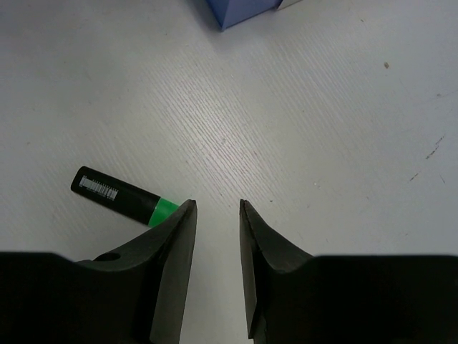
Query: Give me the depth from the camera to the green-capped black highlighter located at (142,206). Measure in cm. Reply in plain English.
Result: 24.3 cm.
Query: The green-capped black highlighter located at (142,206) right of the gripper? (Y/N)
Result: N
